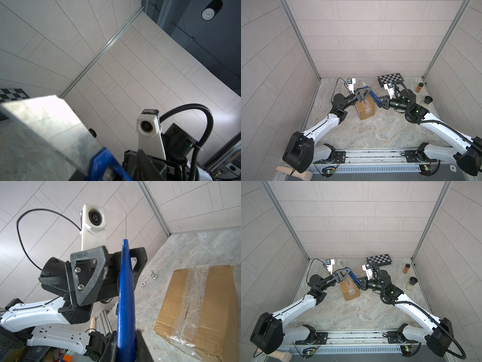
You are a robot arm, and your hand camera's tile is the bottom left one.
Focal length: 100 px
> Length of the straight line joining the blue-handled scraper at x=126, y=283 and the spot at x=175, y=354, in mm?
Around 363 mm
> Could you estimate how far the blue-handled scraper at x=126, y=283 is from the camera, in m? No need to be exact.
Around 0.09 m
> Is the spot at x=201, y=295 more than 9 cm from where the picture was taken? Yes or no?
Yes
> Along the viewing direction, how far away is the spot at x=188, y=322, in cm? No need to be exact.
Around 20 cm
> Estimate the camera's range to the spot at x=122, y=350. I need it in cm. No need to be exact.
Around 6 cm
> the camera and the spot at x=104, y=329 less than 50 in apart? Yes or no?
Yes
